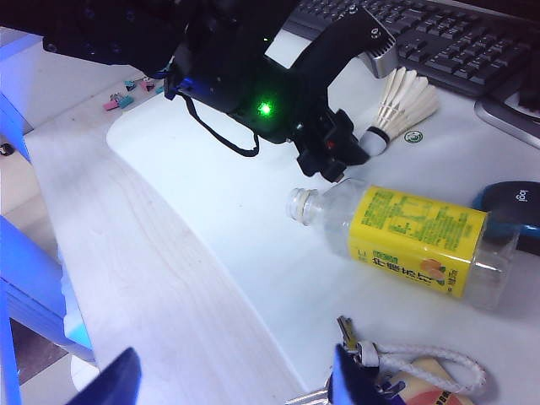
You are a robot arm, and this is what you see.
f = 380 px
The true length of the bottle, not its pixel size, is 180 millimetres.
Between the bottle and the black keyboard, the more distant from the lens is the black keyboard.
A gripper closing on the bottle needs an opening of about 61 millimetres.
